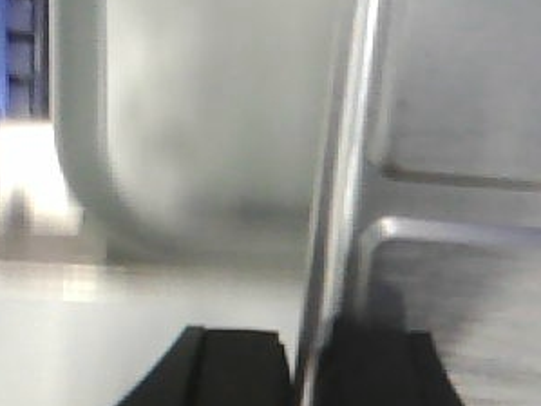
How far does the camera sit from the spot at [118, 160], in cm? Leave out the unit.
23.2
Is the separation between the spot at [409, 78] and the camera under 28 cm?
yep
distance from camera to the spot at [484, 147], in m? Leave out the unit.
0.127
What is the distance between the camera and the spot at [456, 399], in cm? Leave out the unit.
10.0
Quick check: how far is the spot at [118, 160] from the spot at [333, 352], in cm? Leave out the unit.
13.3
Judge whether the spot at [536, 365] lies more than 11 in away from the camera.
nope
